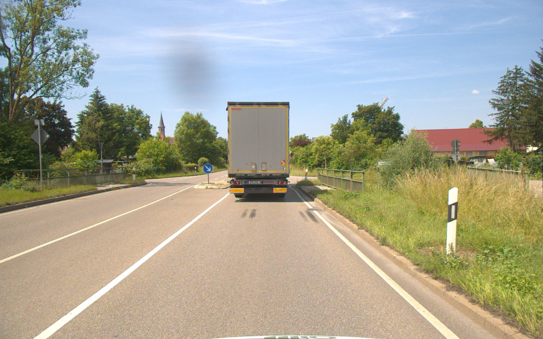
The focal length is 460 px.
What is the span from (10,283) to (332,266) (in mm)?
4475

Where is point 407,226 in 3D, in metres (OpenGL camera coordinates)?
(2.68, -1.16, -9.35)

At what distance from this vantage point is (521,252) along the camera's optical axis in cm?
646

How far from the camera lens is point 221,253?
26.1 ft

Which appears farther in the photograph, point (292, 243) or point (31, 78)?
point (31, 78)

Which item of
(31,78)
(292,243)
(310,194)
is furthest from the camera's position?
(31,78)

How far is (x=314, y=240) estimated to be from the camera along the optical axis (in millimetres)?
9534

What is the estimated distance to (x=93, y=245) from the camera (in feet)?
28.5

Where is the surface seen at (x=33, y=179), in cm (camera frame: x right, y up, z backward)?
(-1062, -55, -1997)

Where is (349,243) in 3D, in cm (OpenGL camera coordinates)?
(147, -146, -917)

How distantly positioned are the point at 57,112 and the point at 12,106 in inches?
1932

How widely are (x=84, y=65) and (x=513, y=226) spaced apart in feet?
117

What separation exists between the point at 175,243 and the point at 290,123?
10.3 meters

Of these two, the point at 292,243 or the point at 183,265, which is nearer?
the point at 183,265

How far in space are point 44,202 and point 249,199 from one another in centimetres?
806

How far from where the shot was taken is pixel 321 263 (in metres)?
7.23

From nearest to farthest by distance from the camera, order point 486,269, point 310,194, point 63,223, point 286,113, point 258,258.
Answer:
1. point 486,269
2. point 258,258
3. point 63,223
4. point 286,113
5. point 310,194

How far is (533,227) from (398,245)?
91.1 inches

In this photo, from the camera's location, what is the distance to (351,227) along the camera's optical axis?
11.4 metres

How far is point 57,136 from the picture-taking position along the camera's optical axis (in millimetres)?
75289

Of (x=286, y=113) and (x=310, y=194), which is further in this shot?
(x=310, y=194)

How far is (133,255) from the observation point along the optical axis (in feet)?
25.3

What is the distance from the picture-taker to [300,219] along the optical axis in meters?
13.2
